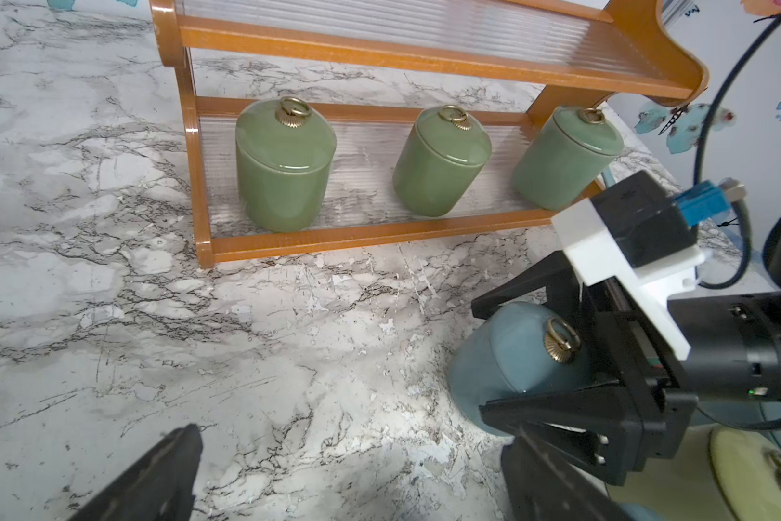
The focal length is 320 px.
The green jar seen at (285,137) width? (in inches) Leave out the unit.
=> 2.7
